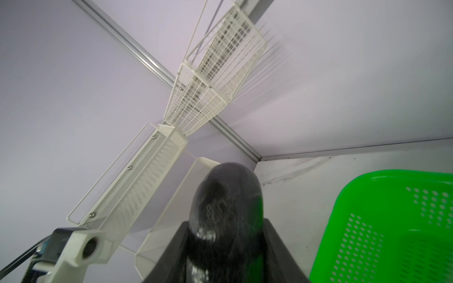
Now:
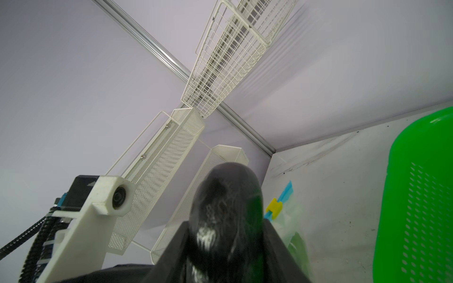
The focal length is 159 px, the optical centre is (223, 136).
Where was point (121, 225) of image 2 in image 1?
[104, 239]
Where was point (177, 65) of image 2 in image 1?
[166, 74]
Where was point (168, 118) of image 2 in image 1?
[154, 130]
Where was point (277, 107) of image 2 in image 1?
[260, 122]
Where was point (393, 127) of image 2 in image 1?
[359, 160]
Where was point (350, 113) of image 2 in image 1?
[325, 138]
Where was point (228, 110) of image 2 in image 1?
[216, 119]
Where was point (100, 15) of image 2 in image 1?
[87, 22]
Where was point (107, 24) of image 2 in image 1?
[94, 31]
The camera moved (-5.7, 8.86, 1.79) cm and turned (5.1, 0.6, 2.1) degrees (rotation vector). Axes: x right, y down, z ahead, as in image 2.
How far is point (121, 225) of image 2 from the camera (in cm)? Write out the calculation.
In image 1: (104, 239)
Lens distortion: small, but non-square pixels can throw off triangulation
Estimated depth ≈ 30.1 cm
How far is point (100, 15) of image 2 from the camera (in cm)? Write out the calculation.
In image 1: (87, 22)
Lens distortion: small, but non-square pixels can throw off triangulation
Estimated depth ≈ 52.4 cm
